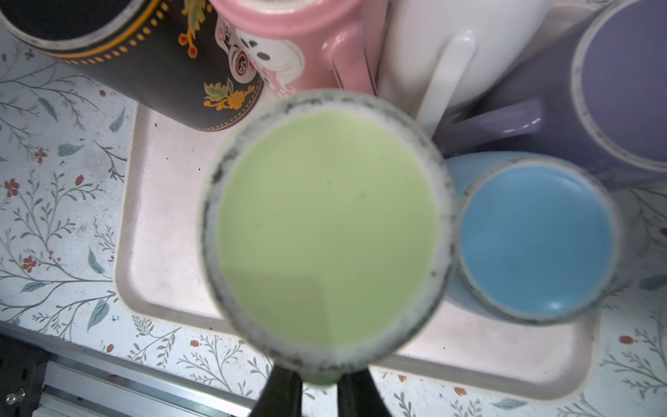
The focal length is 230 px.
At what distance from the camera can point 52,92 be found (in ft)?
0.797

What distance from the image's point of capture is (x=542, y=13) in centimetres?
10.1

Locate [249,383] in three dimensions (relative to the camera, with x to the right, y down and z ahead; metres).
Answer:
(-0.063, 0.147, 0.204)

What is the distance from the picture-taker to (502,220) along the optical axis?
0.281ft

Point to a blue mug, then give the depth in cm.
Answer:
(534,238), 8.4 cm

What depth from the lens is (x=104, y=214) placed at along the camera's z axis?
22.9 centimetres

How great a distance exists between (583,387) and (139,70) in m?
0.334

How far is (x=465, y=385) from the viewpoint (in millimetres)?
170

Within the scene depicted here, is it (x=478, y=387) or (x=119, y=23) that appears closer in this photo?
(x=119, y=23)

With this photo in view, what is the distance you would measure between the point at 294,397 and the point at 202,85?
0.170 meters

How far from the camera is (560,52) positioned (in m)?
0.105

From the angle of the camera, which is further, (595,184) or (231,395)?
(231,395)

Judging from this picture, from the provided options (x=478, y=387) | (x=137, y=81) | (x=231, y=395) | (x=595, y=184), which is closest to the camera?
(x=595, y=184)

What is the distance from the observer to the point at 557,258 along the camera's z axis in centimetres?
8.3

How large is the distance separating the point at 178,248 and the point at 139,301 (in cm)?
5.7

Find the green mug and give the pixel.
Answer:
(325,231)

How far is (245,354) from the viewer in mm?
205

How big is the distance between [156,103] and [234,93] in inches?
2.04

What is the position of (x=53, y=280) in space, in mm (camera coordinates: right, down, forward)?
(-269, 73, 234)
